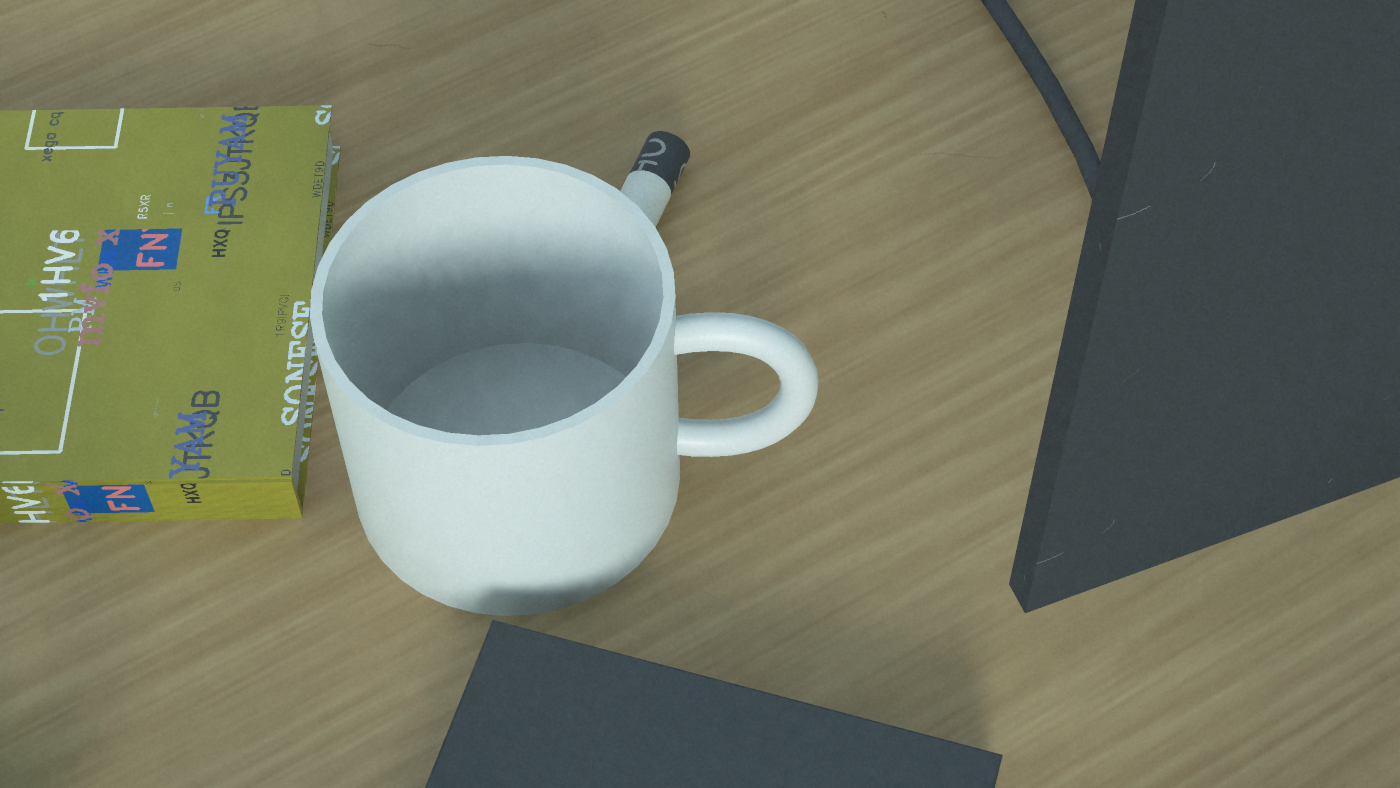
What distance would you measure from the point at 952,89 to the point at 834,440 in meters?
0.140

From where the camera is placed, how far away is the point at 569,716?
1.774ft

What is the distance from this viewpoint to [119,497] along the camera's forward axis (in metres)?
0.590

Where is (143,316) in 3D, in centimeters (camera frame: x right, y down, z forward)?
(-15.7, -2.2, 61.6)

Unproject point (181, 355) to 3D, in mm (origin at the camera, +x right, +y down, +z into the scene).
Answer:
(-144, -11, 608)

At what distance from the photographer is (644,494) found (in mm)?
568

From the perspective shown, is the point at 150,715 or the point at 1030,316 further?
the point at 1030,316

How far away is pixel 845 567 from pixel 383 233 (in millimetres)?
152

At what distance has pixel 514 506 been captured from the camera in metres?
0.538

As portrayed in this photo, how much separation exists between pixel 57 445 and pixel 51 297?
52mm

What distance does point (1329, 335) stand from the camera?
0.435m

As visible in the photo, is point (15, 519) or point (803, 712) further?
point (15, 519)

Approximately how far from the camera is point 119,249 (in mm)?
630

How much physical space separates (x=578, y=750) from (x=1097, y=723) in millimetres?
135

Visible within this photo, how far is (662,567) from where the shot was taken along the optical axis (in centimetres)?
59.1

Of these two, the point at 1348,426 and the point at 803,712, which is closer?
the point at 1348,426

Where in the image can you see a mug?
(513,349)

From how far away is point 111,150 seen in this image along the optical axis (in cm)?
65.2
